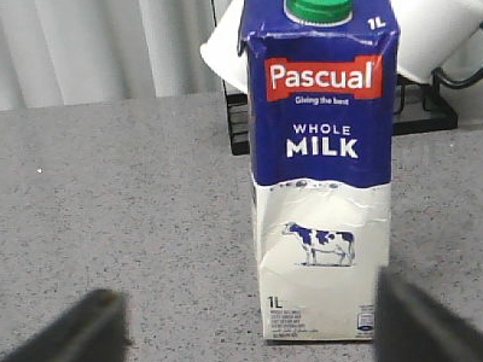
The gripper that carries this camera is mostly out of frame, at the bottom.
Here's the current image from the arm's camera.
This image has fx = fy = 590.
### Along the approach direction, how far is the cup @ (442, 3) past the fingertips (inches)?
~16.2 inches

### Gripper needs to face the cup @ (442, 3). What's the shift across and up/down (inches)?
6.5 inches right, then 1.7 inches up

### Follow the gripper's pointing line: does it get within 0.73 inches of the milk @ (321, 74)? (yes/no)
No

